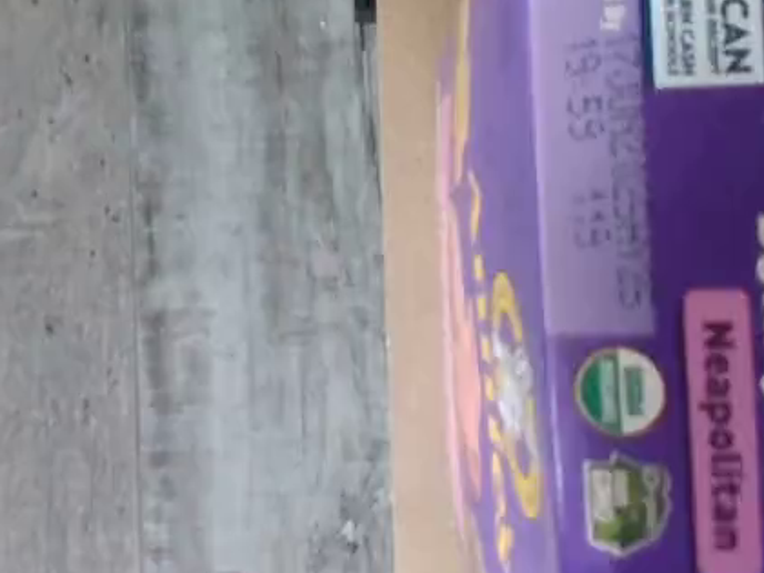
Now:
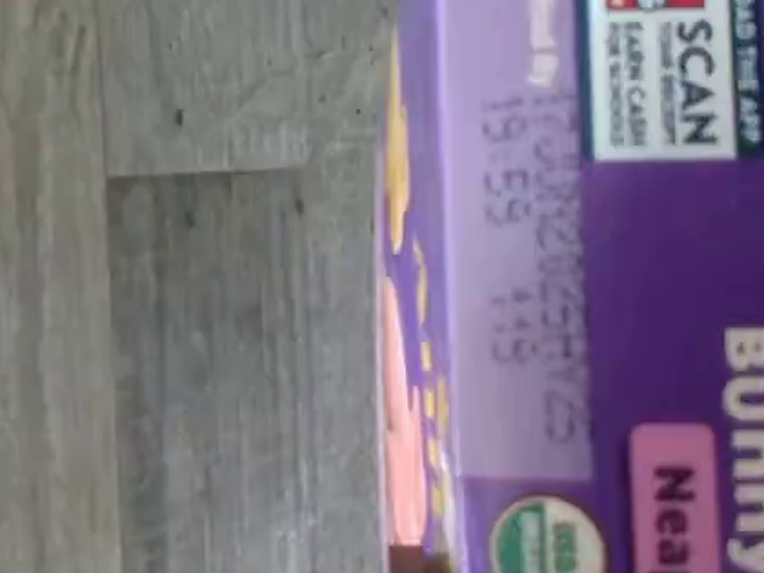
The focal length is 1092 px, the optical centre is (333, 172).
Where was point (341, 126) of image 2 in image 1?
[14, 211]
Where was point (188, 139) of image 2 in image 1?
out of view
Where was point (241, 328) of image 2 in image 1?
out of view
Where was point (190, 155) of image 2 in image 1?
out of view
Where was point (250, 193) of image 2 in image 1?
out of view
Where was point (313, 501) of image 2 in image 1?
out of view
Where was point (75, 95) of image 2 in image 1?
out of view
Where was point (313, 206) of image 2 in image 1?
out of view
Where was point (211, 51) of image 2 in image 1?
out of view
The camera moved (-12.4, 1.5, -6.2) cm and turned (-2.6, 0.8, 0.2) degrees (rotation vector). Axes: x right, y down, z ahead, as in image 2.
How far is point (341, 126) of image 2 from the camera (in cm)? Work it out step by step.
Match in image 1: (14, 211)
Lens distortion: small
With the camera's turn undone = (14, 211) rotated by (2.6, -0.8, -0.2) degrees = (-2, 163)
Disparity in x = -2 - 341 = -343 px
Pixels from centre = -2 - 333 = -335 px
Depth = (focal length * move right - pixels from centre * move ahead) / disparity = (1092 * (-12.4) - (-335) * (-6.2)) / (-343) = (-13540.8 - 2077) / (-343) = -15617.8 / (-343) = 45.5 cm
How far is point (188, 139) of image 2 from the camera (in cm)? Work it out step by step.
Match in image 1: out of view, so can't triangulate
Depth by eye ~ 45.7 cm
